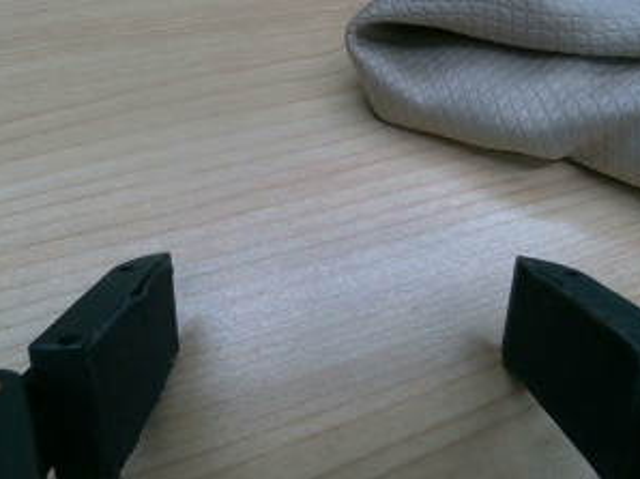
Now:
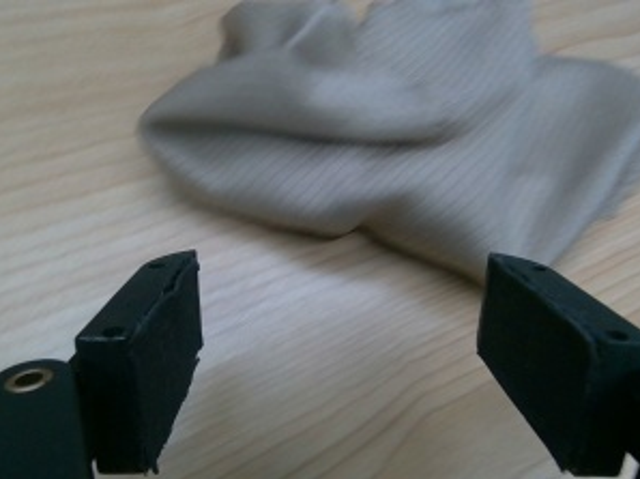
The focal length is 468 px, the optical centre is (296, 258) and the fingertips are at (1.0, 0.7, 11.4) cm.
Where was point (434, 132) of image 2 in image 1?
out of view
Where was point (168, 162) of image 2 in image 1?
[371, 71]
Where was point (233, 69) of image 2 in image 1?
out of view
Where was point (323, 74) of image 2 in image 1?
out of view
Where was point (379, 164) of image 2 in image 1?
[609, 81]
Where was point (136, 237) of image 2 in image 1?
[324, 149]
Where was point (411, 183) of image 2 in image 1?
out of view
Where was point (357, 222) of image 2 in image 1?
[570, 147]
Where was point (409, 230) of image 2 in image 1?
[632, 160]
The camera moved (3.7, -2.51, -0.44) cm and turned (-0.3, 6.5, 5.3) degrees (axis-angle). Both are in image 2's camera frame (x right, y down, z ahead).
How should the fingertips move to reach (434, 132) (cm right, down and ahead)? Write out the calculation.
Same point in image 1: out of view, so can't triangulate
Depth ≈ 12.8 cm
Right of the camera = (x − centre x) × depth / focal length = (434 − 296) × 12.8 / 468 = 3.8 cm
Down from the camera = (y − centre y) × depth / focal length = (132 − 258) × 12.8 / 468 = -3.4 cm
From the fingertips = (right, down, depth) − fingertips = (3.8, -3.4, 12.8) − (1.0, 0.7, 11.4) = (2.8, -4.1, 1.4) cm
Between the fingers? no
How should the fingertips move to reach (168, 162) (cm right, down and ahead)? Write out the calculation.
Same point in image 1: (371, 71)
Lens distortion: small
With the camera's turn undone = (371, 71) rotated by (0.3, -6.5, -5.3) degrees = (300, 66)
Shift in x = 300 − 168 = 132 px
Pixels from centre = 300 − 296 = 4 px
Depth = (focal length × move right − pixels from centre × move ahead) / shift = (468 × 3.7 − 4 × (-0.44)) / 132 = (1731.6 − (-1.76)) / 132 = 1733.36 / 132 = 13.1 cm
Right of the camera = (x − centre x) × depth / focal length = (168 − 296) × 13.1 / 468 = -3.6 cm
Down from the camera = (y − centre y) × depth / focal length = (162 − 258) × 13.1 / 468 = -2.7 cm
From the fingertips = (right, down, depth) − fingertips = (-3.6, -2.7, 13.1) − (1.0, 0.7, 11.4) = (-4.6, -3.4, 1.7) cm
Between the fingers? no
